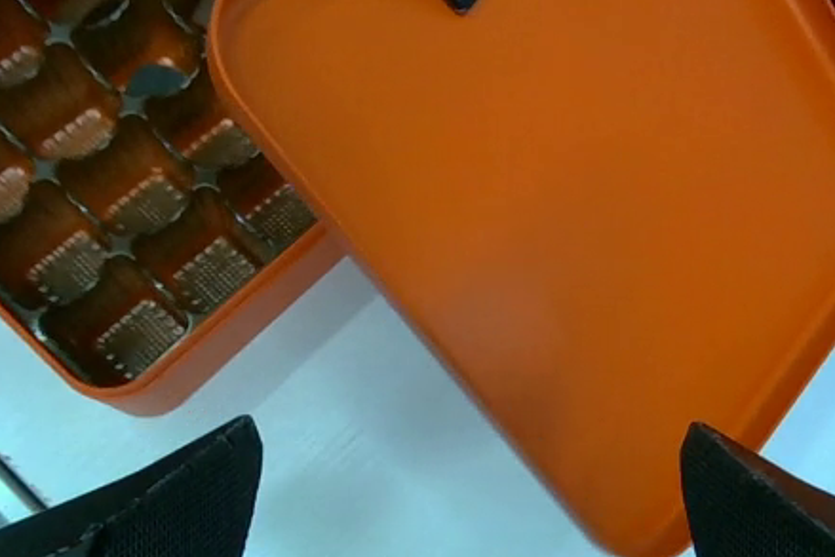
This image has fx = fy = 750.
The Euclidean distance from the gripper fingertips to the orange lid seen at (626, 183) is eleven centimetres.
